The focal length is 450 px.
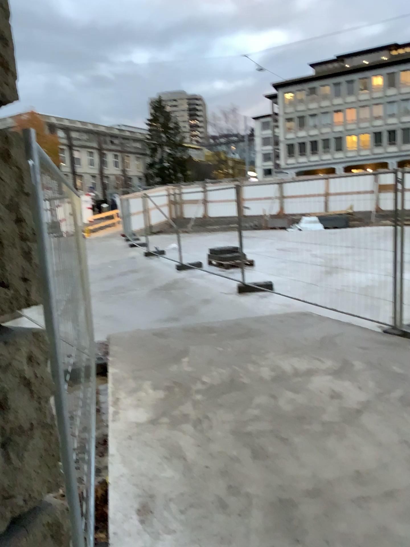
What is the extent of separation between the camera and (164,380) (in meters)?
4.07

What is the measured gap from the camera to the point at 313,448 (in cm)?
269

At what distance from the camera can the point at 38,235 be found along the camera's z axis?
4.10 ft

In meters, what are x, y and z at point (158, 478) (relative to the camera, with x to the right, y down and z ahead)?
(-0.25, 1.15, 2.46)

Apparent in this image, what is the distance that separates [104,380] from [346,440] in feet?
7.70

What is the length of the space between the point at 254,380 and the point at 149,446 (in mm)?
1320

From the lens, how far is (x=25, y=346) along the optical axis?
3.72ft

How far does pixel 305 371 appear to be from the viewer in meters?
4.02

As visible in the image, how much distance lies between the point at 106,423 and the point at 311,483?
158 cm

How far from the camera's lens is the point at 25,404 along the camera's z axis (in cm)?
115

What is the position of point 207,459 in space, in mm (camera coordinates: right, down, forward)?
(18, 1110, 2623)

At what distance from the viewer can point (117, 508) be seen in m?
2.23

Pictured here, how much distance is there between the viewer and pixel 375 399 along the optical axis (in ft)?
11.0

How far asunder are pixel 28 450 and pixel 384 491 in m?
1.82

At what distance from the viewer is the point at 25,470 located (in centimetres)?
116

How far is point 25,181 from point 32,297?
288 mm

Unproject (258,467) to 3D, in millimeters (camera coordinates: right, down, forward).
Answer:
(300, 1109, 2508)
